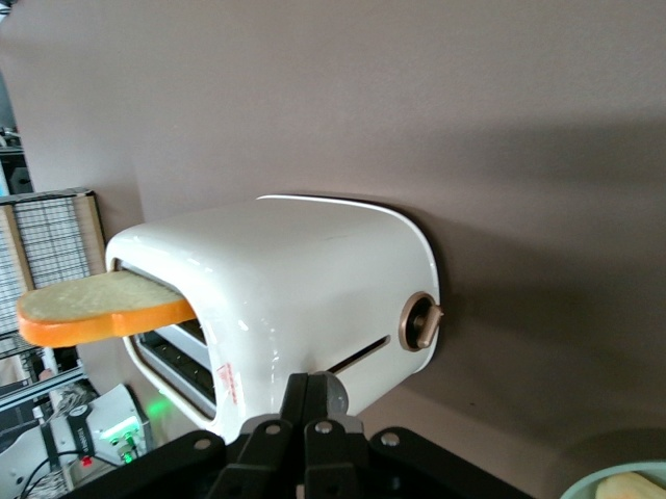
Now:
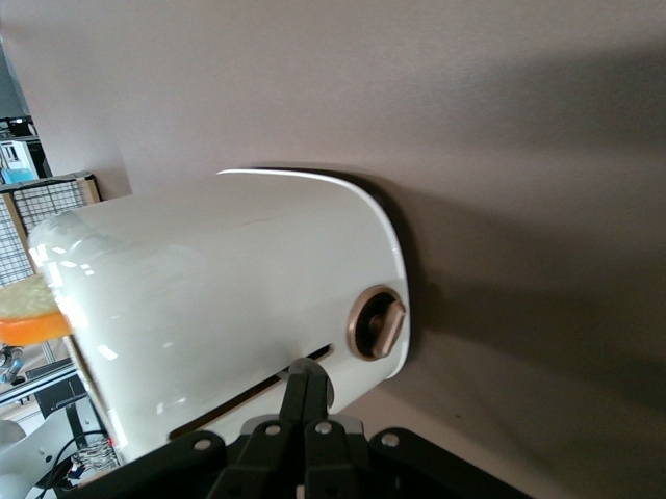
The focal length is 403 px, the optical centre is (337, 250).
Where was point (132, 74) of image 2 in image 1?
[163, 103]
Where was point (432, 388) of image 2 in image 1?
[450, 381]
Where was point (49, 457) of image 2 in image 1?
[20, 479]
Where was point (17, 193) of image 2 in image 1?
[15, 206]
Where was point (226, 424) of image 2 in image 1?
hidden
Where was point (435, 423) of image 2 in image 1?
[451, 412]
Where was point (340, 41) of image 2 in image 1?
[389, 100]
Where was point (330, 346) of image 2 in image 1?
[386, 338]
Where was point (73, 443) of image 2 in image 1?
[46, 464]
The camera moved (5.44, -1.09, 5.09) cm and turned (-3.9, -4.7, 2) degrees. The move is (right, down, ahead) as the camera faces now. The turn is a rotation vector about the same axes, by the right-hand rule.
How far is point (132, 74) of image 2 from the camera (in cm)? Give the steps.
In image 1: (163, 103)
Lens distortion: small
Without the rotation = (163, 103) rotated by (3.9, 4.7, -2) degrees = (192, 82)
Parallax in x = 192 - 132 = 60 px
Pixels from centre = 192 - 337 = -145 px
Depth = (focal length × move right - pixels from centre × move ahead) / parallax = (403 × 5.44 - (-145) × 5.09) / 60 = (2192.32 - (-738.05)) / 60 = 2930.37 / 60 = 48.8 cm
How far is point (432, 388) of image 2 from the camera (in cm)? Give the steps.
In image 1: (450, 381)
Lens distortion: small
Without the rotation = (450, 381) rotated by (3.9, 4.7, -2) degrees = (488, 350)
Parallax in x = 488 - 432 = 56 px
Pixels from centre = 488 - 337 = 151 px
Depth = (focal length × move right - pixels from centre × move ahead) / parallax = (403 × 5.44 - 151 × 5.09) / 56 = (2192.32 - 768.59) / 56 = 1423.73 / 56 = 25.4 cm
